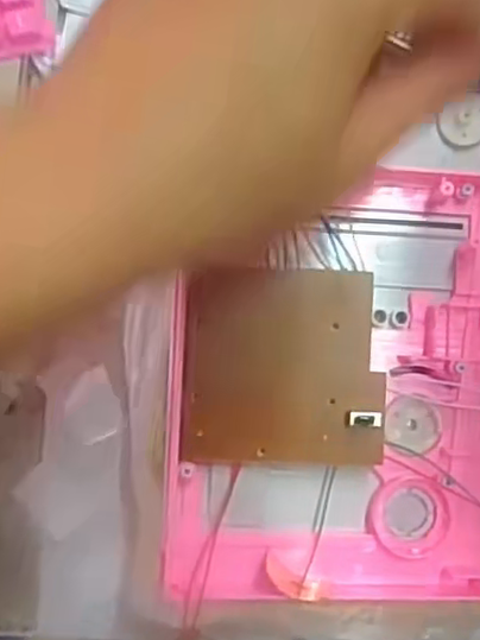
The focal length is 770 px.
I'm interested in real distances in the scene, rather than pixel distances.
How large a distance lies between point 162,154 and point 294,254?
4.81 inches

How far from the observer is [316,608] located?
0.937 feet

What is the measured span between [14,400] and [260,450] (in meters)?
0.107

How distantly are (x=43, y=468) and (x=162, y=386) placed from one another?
6.8 cm

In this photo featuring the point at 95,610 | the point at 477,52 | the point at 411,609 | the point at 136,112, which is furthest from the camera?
the point at 95,610

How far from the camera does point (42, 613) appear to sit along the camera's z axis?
1.038 feet

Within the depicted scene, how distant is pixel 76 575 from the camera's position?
1.037ft

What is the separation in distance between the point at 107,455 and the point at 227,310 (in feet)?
0.265

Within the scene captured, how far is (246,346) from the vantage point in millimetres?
287

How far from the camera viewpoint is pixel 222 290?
286mm

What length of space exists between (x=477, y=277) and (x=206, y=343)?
0.111 meters

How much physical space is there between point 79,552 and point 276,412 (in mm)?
103

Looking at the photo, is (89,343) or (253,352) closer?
(253,352)

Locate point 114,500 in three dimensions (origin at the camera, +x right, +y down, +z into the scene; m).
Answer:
(-0.050, 0.073, 0.315)

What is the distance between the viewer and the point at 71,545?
12.45 inches

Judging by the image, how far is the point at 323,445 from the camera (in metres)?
0.284

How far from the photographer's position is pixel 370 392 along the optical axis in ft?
0.935

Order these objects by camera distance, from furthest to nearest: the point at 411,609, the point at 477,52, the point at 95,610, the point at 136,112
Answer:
the point at 95,610, the point at 411,609, the point at 477,52, the point at 136,112

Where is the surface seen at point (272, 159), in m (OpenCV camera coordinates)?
(0.007, -0.035, 0.169)

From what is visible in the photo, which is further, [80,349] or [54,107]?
[80,349]

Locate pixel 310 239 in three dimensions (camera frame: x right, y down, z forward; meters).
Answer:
(0.027, -0.030, 0.288)

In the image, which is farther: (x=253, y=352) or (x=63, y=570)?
(x=63, y=570)

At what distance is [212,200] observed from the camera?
17.2 centimetres
